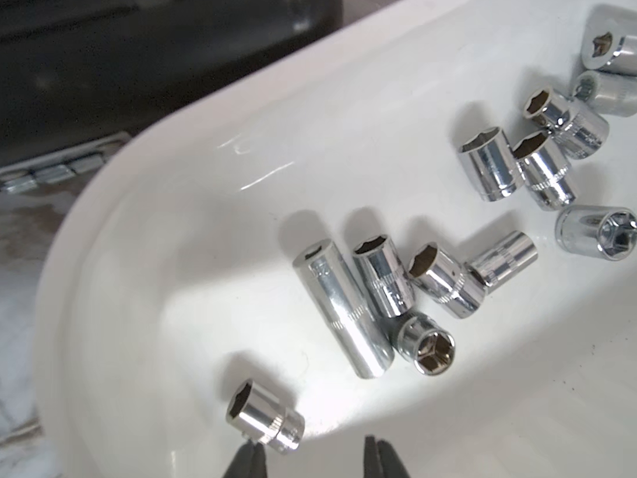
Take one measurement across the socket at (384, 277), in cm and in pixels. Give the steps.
True size ≈ 1.5 cm
Edges: (365, 286), (404, 268)
Size in the image = sqrt((404 - 365)^2 + (286 - 268)^2) = 43 px
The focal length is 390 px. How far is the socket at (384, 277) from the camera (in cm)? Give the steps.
Distance = focal length * true size / size in the image = 390 * 1.5 / 43 = 13.6 cm
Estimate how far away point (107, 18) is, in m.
0.068
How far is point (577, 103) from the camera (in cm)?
14.3
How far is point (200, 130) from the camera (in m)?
0.070
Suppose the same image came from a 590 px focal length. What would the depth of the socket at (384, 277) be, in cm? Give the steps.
Distance = focal length * true size / size in the image = 590 * 1.5 / 43 = 20.6 cm
